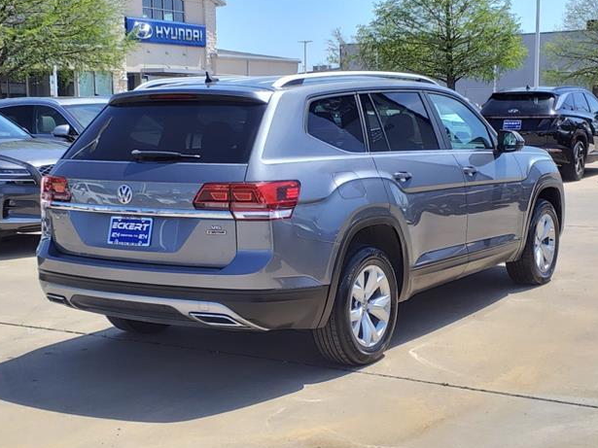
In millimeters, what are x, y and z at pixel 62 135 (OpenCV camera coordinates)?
(-3072, -1151, 10162)

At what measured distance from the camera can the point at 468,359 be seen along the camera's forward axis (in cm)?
503

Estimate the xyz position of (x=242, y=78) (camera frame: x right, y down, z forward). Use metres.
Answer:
(-0.36, -0.94, 5.03)

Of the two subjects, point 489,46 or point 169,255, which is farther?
point 489,46

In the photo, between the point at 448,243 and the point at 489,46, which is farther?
the point at 489,46

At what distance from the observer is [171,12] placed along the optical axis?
4093cm

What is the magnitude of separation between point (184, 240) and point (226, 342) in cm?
150

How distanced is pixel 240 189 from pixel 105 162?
1.00 meters

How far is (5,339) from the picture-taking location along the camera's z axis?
5802mm

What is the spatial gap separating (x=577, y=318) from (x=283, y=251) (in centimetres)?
286

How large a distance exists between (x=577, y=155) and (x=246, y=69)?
107 feet

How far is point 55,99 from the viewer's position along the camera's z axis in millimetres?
11694

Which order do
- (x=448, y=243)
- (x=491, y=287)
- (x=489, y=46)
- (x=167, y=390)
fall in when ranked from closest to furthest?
(x=167, y=390)
(x=448, y=243)
(x=491, y=287)
(x=489, y=46)

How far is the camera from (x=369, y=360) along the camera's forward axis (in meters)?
4.89

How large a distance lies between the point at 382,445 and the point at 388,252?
5.24ft

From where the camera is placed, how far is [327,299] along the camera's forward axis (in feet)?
14.6

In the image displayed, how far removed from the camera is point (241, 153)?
4290 mm

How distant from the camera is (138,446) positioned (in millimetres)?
3909

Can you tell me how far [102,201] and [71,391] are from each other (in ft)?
3.85

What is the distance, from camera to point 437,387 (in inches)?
179

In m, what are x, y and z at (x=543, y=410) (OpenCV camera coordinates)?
(1.31, 1.00, 4.20)

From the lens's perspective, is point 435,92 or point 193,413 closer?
point 193,413

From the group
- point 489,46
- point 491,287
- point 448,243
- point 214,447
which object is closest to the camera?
point 214,447
